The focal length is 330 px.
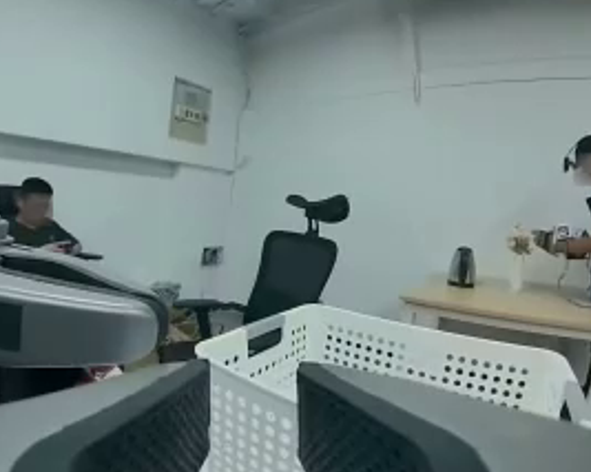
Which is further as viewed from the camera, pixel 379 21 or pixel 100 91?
pixel 379 21

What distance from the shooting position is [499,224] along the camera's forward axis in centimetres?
224.5

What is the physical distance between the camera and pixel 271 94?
127.55 inches

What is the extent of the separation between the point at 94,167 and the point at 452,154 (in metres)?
2.738

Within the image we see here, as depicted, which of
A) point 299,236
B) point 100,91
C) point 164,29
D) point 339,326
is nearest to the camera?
point 339,326

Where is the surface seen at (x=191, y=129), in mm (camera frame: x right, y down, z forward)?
(-970, -999, 2936)

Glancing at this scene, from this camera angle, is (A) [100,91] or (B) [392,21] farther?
(B) [392,21]

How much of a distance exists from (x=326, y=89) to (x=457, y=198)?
149.0cm

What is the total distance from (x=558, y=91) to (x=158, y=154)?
10.381 ft

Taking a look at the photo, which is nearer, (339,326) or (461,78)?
(339,326)

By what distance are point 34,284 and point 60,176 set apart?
254.0cm

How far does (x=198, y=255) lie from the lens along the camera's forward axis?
3.258 metres

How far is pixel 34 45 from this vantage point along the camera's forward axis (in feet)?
5.375

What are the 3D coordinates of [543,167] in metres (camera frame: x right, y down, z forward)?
(1.735, -0.443, 2.055)

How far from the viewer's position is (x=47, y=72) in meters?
1.766

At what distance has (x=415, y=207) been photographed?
2.552 metres

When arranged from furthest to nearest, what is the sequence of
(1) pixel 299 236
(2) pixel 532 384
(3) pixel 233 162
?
(3) pixel 233 162
(1) pixel 299 236
(2) pixel 532 384

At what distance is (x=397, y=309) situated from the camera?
104.62 inches

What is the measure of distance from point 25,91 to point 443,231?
3127mm

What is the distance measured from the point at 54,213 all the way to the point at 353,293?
2.442 m

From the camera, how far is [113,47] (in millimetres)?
2143

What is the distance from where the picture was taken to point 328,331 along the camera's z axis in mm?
518

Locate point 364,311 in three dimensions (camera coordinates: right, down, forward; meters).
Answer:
(0.580, 0.634, 2.800)
